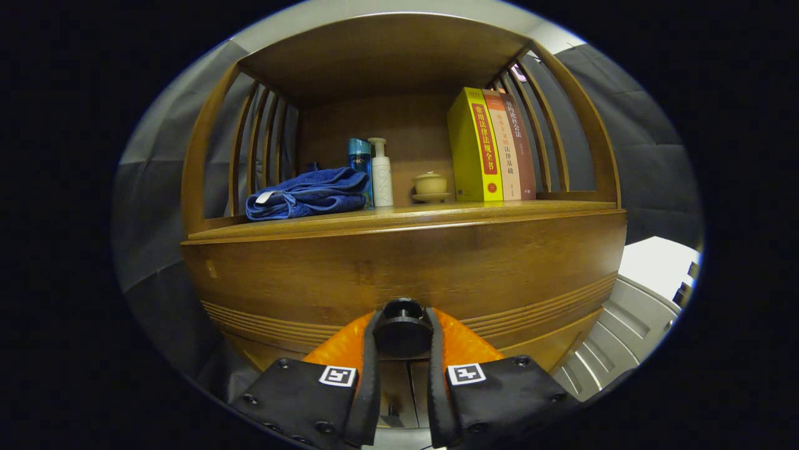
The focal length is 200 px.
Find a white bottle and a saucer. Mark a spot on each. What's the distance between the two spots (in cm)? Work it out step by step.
White bottle: at (381, 164), depth ≈ 45.1 cm
Saucer: at (422, 197), depth ≈ 44.4 cm
Offset in the image plane ≈ 13.3 cm
Depth offset = 45.1 - 44.4 = 0.7 cm
Straight-line distance = √(offset in the image plane² + depth offset²) = √(13.3² + 0.7²) = 13.3 cm
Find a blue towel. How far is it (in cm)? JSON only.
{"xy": [326, 191], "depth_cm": 25.2}
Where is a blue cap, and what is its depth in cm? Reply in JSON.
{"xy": [359, 145], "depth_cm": 41.2}
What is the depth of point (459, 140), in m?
0.413
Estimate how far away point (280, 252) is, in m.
0.146
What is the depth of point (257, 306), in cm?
15.4
